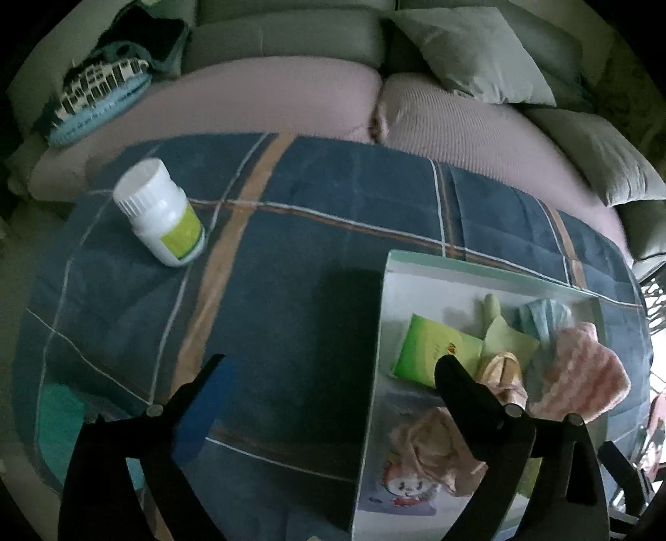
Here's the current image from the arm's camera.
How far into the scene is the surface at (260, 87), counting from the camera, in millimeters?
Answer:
407 mm
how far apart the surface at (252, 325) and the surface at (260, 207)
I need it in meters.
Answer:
0.119 m
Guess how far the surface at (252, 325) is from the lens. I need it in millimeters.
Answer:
191 mm
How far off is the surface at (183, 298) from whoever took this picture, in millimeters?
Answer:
198 mm
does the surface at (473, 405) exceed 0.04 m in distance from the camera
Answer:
Yes
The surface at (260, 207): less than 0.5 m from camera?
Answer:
Yes
